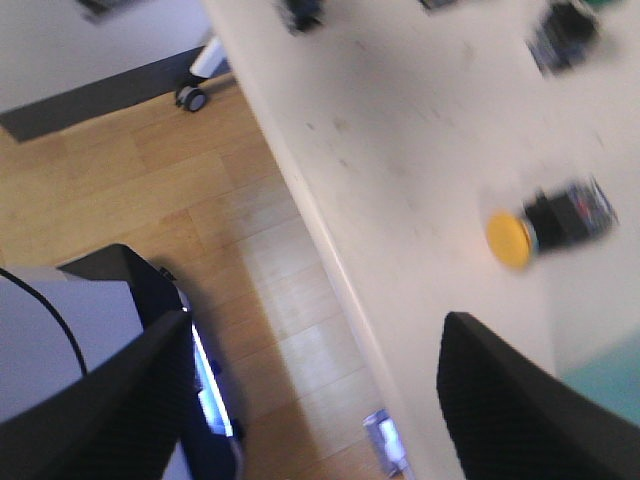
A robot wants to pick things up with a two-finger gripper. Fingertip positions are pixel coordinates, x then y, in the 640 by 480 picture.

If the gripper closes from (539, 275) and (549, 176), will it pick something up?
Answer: Yes

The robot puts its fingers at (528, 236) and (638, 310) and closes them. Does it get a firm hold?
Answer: No

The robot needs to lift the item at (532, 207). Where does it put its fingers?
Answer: [[520, 178], [560, 275]]

